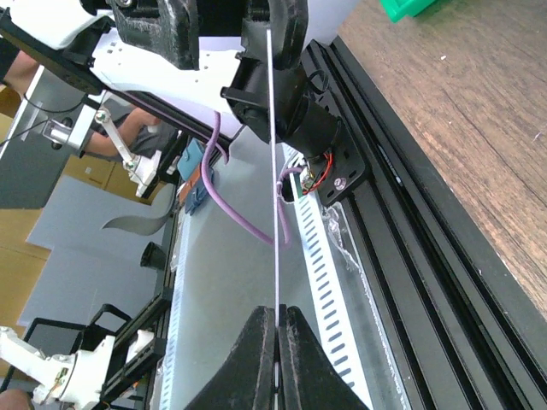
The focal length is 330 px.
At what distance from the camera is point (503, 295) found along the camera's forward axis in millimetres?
221

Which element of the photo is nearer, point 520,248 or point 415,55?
point 520,248

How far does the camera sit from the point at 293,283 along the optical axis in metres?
0.394

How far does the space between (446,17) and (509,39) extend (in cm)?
9.9

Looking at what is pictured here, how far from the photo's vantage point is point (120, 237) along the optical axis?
3.497m

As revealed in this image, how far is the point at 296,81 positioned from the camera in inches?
14.17

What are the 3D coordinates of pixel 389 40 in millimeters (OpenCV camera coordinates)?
(155, -217, 435)

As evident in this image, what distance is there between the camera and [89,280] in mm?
3162

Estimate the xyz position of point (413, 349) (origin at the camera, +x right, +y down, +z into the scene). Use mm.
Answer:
(107, 109, 249)

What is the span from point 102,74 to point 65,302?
3233 mm

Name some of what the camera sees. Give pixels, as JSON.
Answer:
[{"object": "thin pale credit card", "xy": [273, 171]}]

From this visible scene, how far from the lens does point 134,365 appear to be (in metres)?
0.650

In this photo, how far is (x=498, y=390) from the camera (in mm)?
198

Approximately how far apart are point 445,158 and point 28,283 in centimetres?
375.2

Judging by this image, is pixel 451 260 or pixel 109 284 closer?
pixel 451 260

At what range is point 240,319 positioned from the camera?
45.3 cm

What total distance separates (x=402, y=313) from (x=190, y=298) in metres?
0.445

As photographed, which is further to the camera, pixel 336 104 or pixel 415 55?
pixel 336 104
